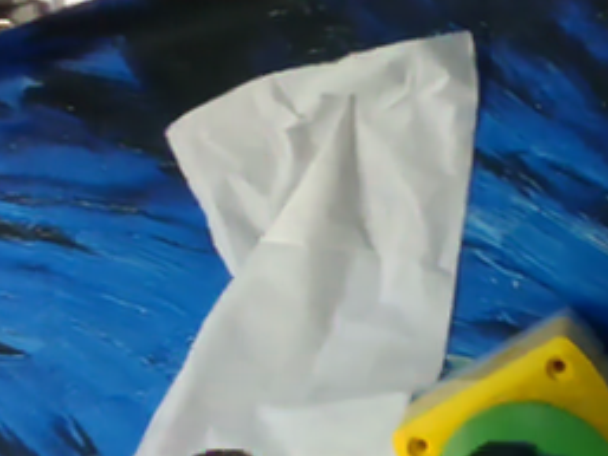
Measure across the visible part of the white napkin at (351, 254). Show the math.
Real size ≈ 9.7 cm
Edges: (214, 241), (454, 265)
Apparent size = sqrt((454 - 214)^2 + (265 - 241)^2) = 241 px
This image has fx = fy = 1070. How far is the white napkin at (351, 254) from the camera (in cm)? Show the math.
Distance = focal length * real size / apparent size = 1070 * 9.7 / 241 = 43.1 cm
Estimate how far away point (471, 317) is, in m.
0.407
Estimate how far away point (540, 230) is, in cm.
40.1
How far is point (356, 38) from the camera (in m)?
0.414
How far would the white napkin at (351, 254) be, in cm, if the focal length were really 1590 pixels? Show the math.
Distance = focal length * real size / apparent size = 1590 * 9.7 / 241 = 64.0 cm
